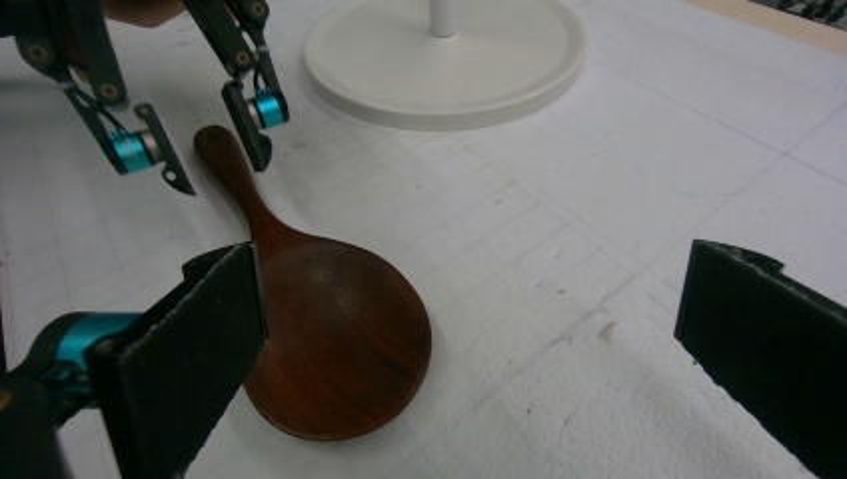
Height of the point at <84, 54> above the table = 91 millimetres
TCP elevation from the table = 74 millimetres
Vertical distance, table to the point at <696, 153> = 0 millimetres
